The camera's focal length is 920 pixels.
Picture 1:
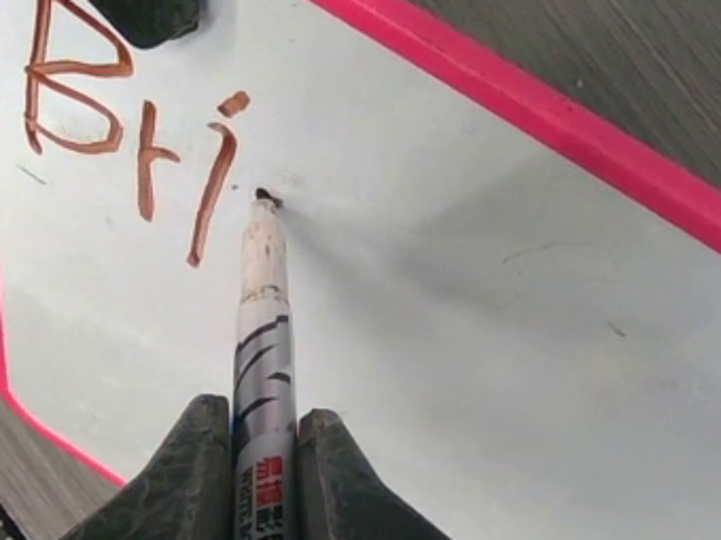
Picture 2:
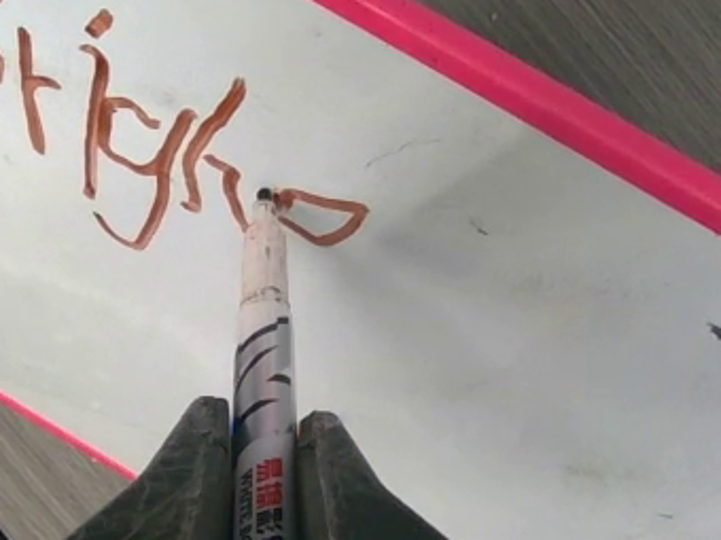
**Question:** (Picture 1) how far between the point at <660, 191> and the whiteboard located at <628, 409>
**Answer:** 2.2 inches

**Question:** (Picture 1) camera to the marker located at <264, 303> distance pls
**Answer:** 6.1 inches

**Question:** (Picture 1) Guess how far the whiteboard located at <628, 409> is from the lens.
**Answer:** 6.9 inches

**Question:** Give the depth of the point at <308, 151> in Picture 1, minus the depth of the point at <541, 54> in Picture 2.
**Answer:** -7.7 inches

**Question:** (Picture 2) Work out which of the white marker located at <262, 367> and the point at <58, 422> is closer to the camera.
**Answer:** the white marker located at <262, 367>

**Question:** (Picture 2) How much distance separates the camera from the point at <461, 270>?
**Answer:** 6.8 inches

